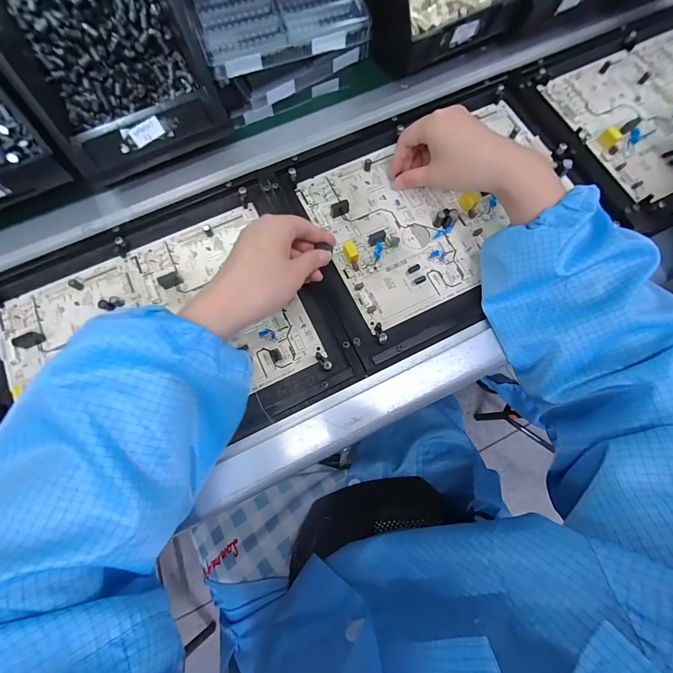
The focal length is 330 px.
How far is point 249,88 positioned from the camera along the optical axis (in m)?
0.355

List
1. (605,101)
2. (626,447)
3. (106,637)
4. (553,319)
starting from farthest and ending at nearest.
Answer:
(605,101)
(553,319)
(626,447)
(106,637)

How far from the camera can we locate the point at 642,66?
41.9 centimetres

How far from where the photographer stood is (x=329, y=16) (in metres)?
0.342

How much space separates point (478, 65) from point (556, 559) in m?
0.533

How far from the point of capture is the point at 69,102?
33.1 cm

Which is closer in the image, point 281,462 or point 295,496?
point 281,462

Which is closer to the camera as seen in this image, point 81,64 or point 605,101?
point 81,64

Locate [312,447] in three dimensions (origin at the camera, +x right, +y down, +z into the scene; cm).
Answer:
(-2.2, 10.0, 29.5)

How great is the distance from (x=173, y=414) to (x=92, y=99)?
0.359m

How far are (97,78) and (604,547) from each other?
0.586 metres

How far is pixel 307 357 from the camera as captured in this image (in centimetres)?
32.6

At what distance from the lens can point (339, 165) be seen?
1.275 feet

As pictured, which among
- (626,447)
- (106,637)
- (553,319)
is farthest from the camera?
(553,319)

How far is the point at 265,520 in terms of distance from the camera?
0.447 meters

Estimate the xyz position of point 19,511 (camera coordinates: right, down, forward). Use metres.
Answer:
(-0.166, 0.092, 0.171)

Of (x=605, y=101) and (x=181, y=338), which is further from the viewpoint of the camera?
(x=605, y=101)

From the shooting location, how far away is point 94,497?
0.588ft

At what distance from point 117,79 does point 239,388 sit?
0.375 m

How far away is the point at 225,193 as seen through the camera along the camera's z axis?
0.371 meters

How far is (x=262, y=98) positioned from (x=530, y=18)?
0.315 meters

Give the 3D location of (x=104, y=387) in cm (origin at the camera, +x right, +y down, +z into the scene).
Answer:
(-13.0, 2.8, 18.3)
